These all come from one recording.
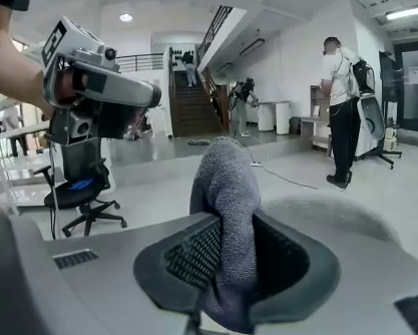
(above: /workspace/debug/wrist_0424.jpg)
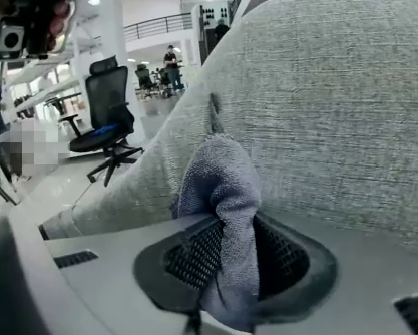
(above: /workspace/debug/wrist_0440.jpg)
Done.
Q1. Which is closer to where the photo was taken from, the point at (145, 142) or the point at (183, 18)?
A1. The point at (145, 142)

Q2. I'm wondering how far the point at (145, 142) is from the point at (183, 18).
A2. 8.01 metres

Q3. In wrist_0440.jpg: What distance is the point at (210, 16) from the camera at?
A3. 6.43 metres

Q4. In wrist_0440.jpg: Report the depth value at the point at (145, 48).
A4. 6.29 metres

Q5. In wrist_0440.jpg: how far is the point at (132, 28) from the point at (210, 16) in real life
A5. 4.57 metres

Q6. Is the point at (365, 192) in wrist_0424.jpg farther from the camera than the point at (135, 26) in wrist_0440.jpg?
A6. No

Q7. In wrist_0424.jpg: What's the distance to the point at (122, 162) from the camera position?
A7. 2.45 metres

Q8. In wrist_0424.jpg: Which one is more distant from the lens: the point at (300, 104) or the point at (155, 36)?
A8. The point at (155, 36)

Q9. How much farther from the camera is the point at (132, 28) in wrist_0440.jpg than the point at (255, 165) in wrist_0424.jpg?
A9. 2.92 metres

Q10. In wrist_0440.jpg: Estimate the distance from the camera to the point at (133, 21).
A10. 5.27 metres

